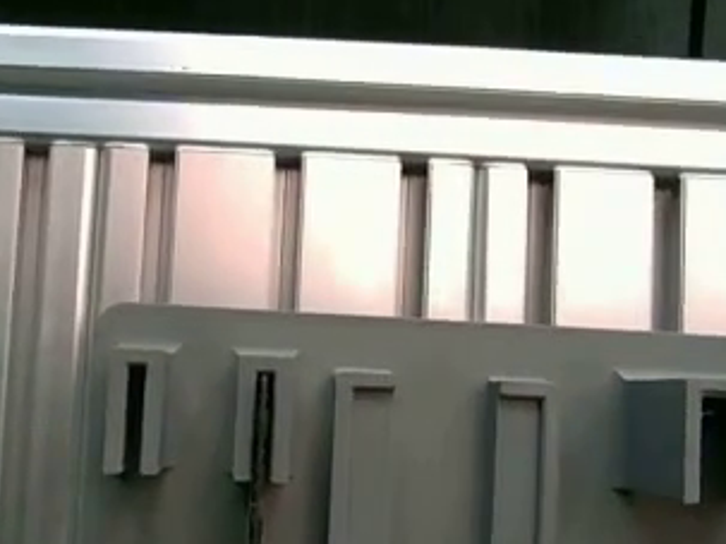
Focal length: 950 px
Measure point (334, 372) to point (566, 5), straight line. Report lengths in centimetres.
100.0
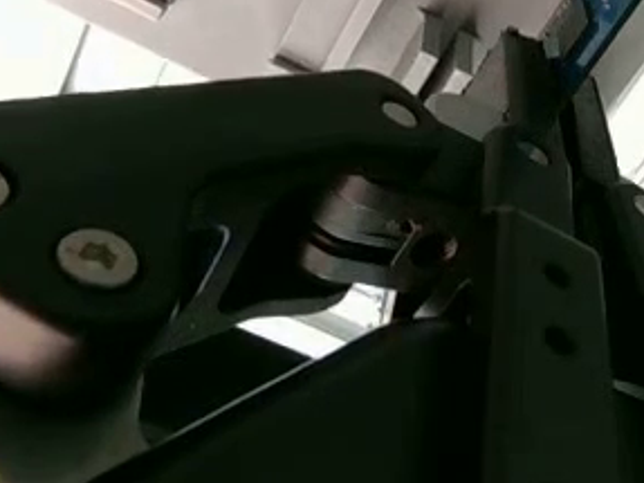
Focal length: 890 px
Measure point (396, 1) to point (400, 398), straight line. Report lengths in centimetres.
17.0
